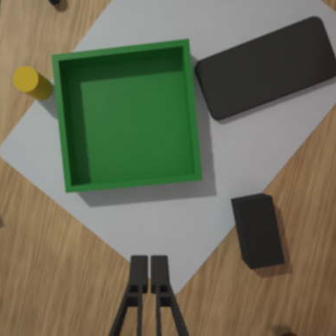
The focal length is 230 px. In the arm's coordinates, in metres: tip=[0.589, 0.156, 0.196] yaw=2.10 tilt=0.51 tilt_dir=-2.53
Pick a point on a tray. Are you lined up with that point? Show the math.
Tray: at (127, 117)
Where the gripper would land: (155, 201)
Error right in the picture ≈ -0.036 m
Error up in the picture ≈ 0.107 m
Picture right, in the arm's axes = (cos(yaw), sin(yaw)) = (cos(2.10), sin(2.10)) = (-0.505, 0.863)
Picture up, in the arm's axes = (-sin(yaw), cos(yaw)) = (-0.863, -0.505)
Move = error right * picture right + error up * picture up = -0.036 * (-0.505, 0.863) + 0.107 * (-0.863, -0.505) = (-0.074, -0.085) m
Goal = tip + move = (0.589, 0.156) + (-0.074, -0.085) = (0.515, 0.071) m
Distance to move = sqrt((-0.074)^2 + (-0.085)^2) = 0.113 m
Lined up (within 0.02 m)? 0.113 >= 0.02, so no
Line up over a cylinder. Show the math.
Cylinder: at (32, 83)
Where the gripper would land: (155, 201)
Error right in the picture ≈ -0.139 m
Error up in the picture ≈ 0.138 m
Picture right, in the arm's axes = (cos(yaw), sin(yaw)) = (cos(2.10), sin(2.10)) = (-0.505, 0.863)
Picture up, in the arm's axes = (-sin(yaw), cos(yaw)) = (-0.863, -0.505)
Move = error right * picture right + error up * picture up = -0.139 * (-0.505, 0.863) + 0.138 * (-0.863, -0.505) = (-0.049, -0.190) m
Goal = tip + move = (0.589, 0.156) + (-0.049, -0.190) = (0.540, -0.034) m
Distance to move = sqrt((-0.049)^2 + (-0.190)^2) = 0.196 m
Already lined up (within 0.02 m)? 0.196 >= 0.02, so no
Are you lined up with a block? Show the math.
Block: at (257, 230)
Where the gripper would land: (155, 201)
Error right in the picture ≈ 0.117 m
Error up in the picture ≈ -0.026 m
Picture right, in the arm's axes = (cos(yaw), sin(yaw)) = (cos(2.10), sin(2.10)) = (-0.505, 0.863)
Picture up, in the arm's axes = (-sin(yaw), cos(yaw)) = (-0.863, -0.505)
Move = error right * picture right + error up * picture up = 0.117 * (-0.505, 0.863) + (-0.026) * (-0.863, -0.505) = (-0.037, 0.114) m
Goal = tip + move = (0.589, 0.156) + (-0.037, 0.114) = (0.552, 0.270) m
Distance to move = sqrt((-0.037)^2 + 0.114^2) = 0.120 m
Lined up (within 0.02 m)? 0.120 >= 0.02, so no
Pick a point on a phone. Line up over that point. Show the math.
Phone: at (267, 68)
Where the gripper would land: (155, 201)
Error right in the picture ≈ 0.133 m
Error up in the picture ≈ 0.163 m
Picture right, in the arm's axes = (cos(yaw), sin(yaw)) = (cos(2.10), sin(2.10)) = (-0.505, 0.863)
Picture up, in the arm's axes = (-sin(yaw), cos(yaw)) = (-0.863, -0.505)
Move = error right * picture right + error up * picture up = 0.133 * (-0.505, 0.863) + 0.163 * (-0.863, -0.505) = (-0.208, 0.032) m
Goal = tip + move = (0.589, 0.156) + (-0.208, 0.032) = (0.381, 0.188) m
Distance to move = sqrt((-0.208)^2 + 0.032^2) = 0.210 m
Already lined up (within 0.02 m)? 0.210 >= 0.02, so no
